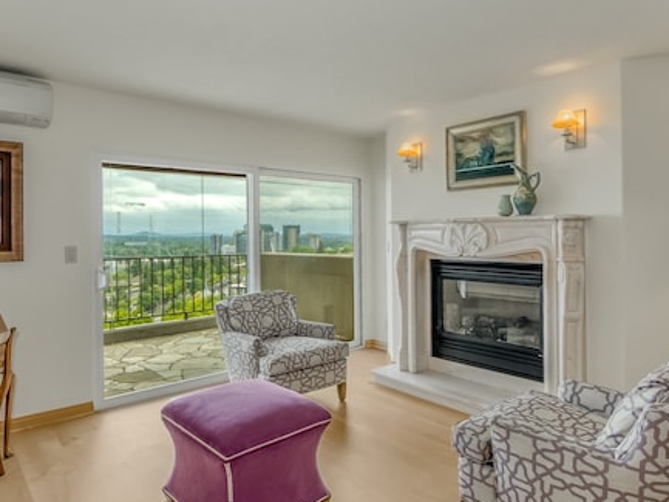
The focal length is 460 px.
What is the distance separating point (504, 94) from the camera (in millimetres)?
3814

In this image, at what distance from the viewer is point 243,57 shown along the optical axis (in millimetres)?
2835

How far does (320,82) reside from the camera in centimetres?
336

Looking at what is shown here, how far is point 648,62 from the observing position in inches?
127

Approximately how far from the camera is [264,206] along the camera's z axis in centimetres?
449

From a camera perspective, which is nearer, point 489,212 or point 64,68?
point 64,68

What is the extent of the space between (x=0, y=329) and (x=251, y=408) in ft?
5.37

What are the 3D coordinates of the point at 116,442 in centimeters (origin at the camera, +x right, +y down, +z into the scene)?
(-142, 124, 288)

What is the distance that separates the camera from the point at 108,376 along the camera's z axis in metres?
3.68

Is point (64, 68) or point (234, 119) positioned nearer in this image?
point (64, 68)

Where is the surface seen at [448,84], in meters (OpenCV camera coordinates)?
(0.84, -1.25, 3.57)

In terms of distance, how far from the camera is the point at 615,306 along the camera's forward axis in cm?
333

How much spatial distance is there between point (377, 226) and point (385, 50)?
273 centimetres

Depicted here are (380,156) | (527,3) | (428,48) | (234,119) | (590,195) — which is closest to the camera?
(527,3)

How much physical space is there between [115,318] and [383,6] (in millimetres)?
3042

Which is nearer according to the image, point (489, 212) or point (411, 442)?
point (411, 442)

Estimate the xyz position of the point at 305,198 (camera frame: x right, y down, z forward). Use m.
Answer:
(-0.33, -0.56, 4.89)

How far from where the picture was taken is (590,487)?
5.78 ft

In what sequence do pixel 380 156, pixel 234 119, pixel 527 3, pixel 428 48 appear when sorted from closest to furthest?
pixel 527 3
pixel 428 48
pixel 234 119
pixel 380 156

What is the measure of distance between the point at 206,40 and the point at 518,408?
8.13 feet

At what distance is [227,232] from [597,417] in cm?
309

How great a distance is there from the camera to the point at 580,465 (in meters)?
1.78

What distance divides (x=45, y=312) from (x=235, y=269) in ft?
5.47
